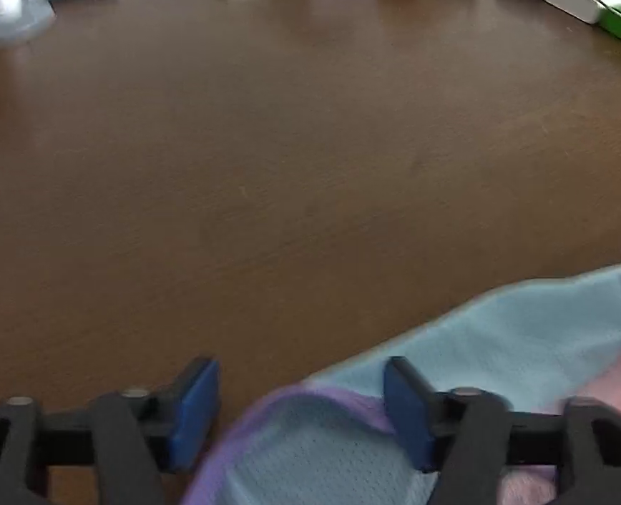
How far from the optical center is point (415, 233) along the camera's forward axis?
22.7 centimetres

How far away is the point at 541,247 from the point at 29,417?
0.709 ft

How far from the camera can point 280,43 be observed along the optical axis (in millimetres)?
340

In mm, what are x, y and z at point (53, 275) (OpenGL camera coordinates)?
(-99, -9, -190)

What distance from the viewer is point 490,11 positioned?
0.444m

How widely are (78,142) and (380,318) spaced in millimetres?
171

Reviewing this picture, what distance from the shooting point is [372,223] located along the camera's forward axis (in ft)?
0.748

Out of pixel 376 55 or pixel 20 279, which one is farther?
pixel 376 55

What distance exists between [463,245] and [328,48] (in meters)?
0.187

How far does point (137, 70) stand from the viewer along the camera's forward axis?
300 millimetres

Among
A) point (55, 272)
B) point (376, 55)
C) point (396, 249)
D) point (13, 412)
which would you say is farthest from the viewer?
point (376, 55)

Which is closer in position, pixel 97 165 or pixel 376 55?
pixel 97 165

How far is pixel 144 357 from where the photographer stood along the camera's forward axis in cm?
17.2

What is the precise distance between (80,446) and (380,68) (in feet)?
0.985

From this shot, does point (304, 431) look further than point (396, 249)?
No

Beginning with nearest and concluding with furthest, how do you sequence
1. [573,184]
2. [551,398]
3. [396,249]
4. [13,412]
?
[13,412] → [551,398] → [396,249] → [573,184]

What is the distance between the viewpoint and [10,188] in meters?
0.220

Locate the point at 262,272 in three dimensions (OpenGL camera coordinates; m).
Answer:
(-0.018, -0.008, -0.204)

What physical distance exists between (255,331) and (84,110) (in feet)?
0.554

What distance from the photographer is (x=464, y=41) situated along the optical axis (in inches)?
14.97

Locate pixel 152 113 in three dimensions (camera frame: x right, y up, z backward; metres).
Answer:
(-0.084, 0.074, -0.270)

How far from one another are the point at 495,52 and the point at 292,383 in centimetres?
31.9

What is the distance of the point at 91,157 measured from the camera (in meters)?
0.240
